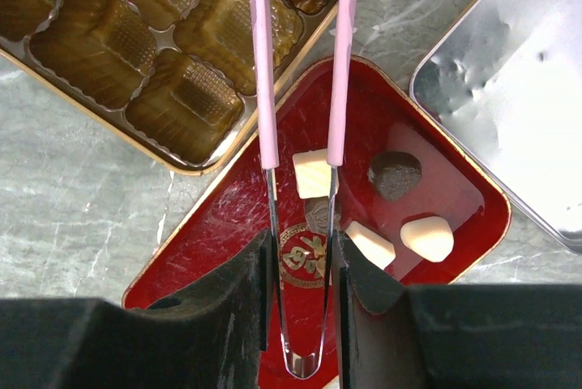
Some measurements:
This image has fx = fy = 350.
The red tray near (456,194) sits 135 mm from the gripper's fingertips.
